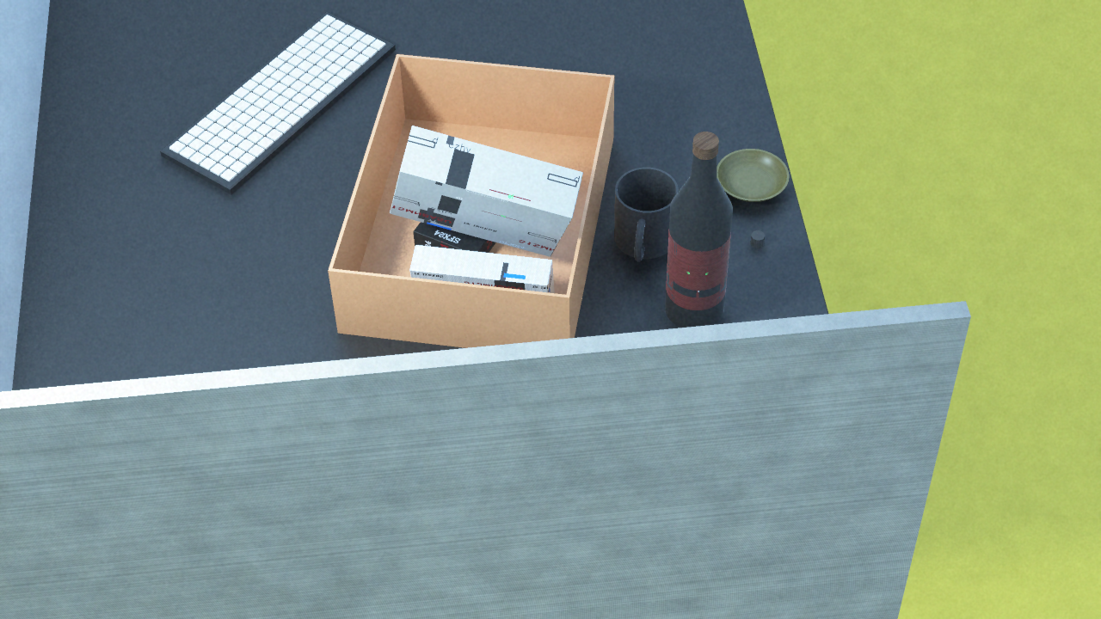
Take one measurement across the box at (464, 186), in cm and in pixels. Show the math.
True size ~ 21.4 cm
Opposite edges: (400, 169), (572, 216)
Size in pixels = sqrt((572 - 400)**2 + (216 - 169)**2) = 178 px
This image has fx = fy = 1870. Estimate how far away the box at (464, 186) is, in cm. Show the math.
Distance = focal length * true size / size in pixels = 1870 * 21.4 / 178 = 224.8 cm
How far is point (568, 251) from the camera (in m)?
2.475
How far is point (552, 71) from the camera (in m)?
2.531
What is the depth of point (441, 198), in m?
2.285
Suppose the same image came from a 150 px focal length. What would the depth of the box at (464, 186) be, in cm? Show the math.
Distance = focal length * true size / size in pixels = 150 * 21.4 / 178 = 18.0 cm
